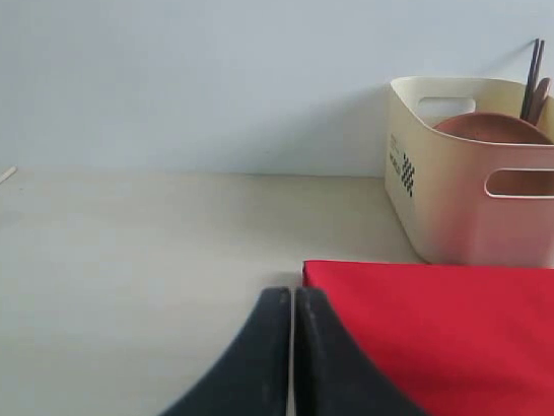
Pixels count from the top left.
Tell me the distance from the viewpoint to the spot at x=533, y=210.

17.7 inches

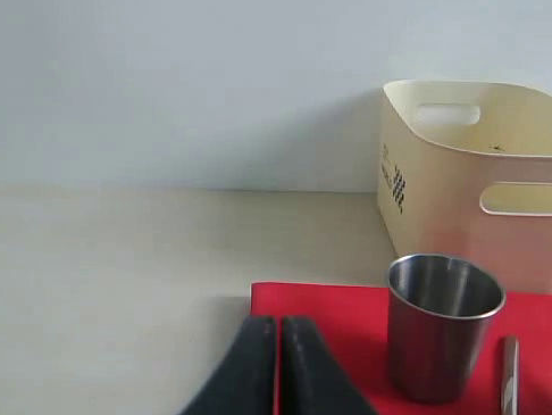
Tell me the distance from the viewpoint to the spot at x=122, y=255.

22.2 inches

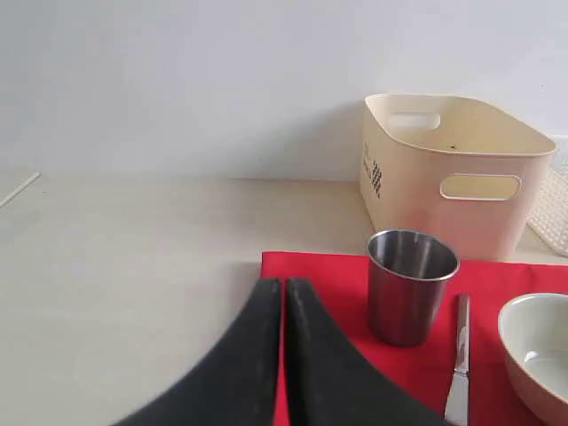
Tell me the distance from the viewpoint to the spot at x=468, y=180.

21.3 inches

